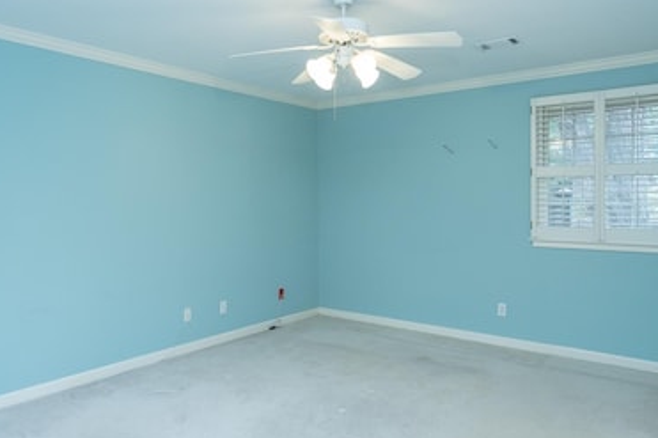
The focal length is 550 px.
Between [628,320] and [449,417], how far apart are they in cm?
199

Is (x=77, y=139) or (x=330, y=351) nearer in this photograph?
(x=77, y=139)

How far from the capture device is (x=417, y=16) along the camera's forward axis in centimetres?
334

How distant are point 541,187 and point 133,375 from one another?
146 inches

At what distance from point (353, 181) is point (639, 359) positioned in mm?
3054

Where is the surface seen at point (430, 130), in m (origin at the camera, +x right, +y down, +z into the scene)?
(0.99, -0.88, 5.47)

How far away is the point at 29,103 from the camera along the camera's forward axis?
3.64 meters

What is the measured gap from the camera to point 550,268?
484 centimetres

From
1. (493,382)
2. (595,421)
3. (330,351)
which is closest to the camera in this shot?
(595,421)

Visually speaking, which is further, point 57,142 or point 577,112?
point 577,112

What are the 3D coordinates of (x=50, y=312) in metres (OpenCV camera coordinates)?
(-1.97, 0.66, 3.80)

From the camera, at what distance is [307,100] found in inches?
236

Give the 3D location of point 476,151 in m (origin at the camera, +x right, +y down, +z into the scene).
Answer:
(1.37, -0.63, 5.19)

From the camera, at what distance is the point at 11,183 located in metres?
3.56

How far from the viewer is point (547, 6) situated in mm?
3227

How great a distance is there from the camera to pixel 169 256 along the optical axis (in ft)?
15.2

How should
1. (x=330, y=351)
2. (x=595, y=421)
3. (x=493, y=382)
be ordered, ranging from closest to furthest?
(x=595, y=421) → (x=493, y=382) → (x=330, y=351)

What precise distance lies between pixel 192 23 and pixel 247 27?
35cm

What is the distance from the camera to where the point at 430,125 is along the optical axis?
546cm

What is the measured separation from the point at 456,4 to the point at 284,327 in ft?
12.1

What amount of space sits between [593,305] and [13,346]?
14.4 feet

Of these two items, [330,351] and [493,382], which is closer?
[493,382]

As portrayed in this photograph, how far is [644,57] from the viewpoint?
170 inches
